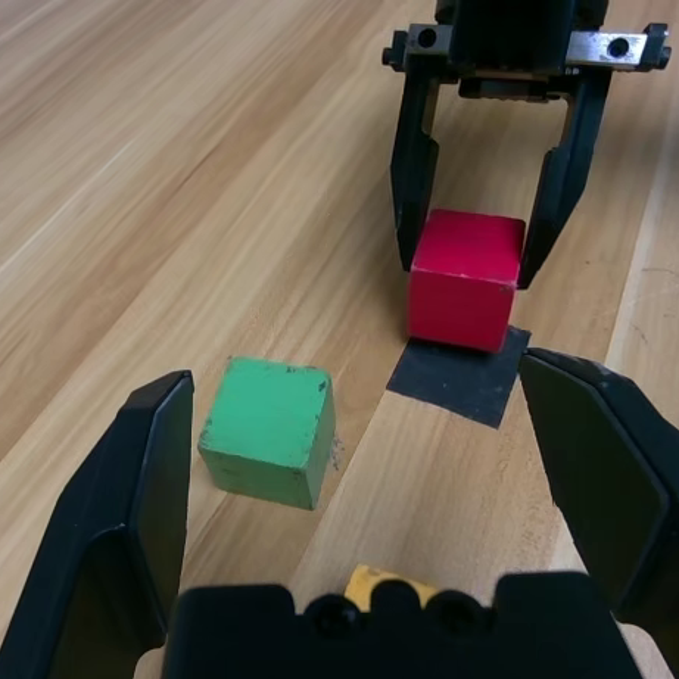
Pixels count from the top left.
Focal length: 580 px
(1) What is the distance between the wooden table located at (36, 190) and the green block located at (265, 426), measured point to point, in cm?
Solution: 25.1 cm
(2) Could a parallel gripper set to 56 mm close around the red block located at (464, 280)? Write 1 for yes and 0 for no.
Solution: 1
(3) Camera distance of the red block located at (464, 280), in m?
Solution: 0.227 m
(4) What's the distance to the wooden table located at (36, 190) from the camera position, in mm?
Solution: 362 mm
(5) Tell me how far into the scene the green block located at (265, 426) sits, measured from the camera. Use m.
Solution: 0.206 m
